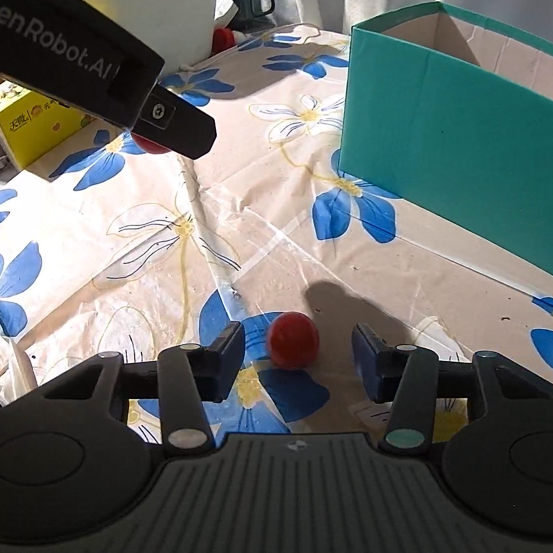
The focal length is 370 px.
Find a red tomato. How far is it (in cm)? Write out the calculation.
Location: (292, 334)
Opposite edges: (292, 311), (292, 369)
Size in pixels = 369 − 311 = 58 px
Physical size ≈ 2.6 cm
Depth = focal length × physical size / size in pixels = 370 × 2.6 / 58 = 16.6 cm
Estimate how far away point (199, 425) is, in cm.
6.0
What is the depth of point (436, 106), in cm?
19.3
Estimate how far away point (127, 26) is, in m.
0.332
